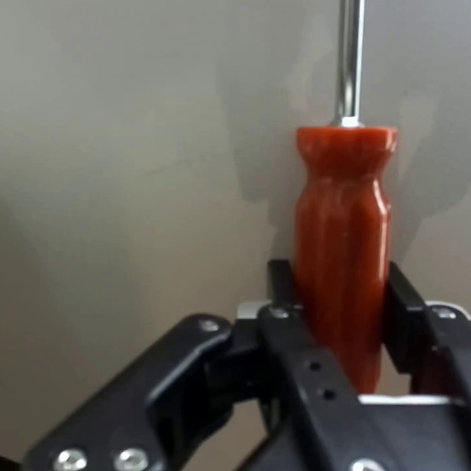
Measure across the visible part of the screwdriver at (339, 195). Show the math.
Real span ≈ 2.5 cm
Edges: (300, 195), (386, 197)
Span in pixels = √((386 - 300)² + (197 - 195)²) = 86 px
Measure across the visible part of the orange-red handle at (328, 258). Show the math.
Real span ≈ 2.8 cm
Edges: (294, 258), (388, 260)
Span in pixels = √((388 - 294)² + (260 - 258)²) = 94 px
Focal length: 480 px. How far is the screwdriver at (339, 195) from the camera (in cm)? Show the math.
Depth = focal length · real span / span in pixels = 480 · 2.5 / 86 = 14.0 cm
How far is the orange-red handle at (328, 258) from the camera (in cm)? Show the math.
Depth = focal length · real span / span in pixels = 480 · 2.8 / 94 = 14.3 cm
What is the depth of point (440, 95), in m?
0.161
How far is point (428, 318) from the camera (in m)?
0.125
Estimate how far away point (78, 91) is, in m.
0.147
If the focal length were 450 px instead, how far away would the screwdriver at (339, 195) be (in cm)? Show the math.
Depth = focal length · real span / span in pixels = 450 · 2.5 / 86 = 13.1 cm
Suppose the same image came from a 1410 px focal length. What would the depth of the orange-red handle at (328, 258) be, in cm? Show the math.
Depth = focal length · real span / span in pixels = 1410 · 2.8 / 94 = 42.0 cm
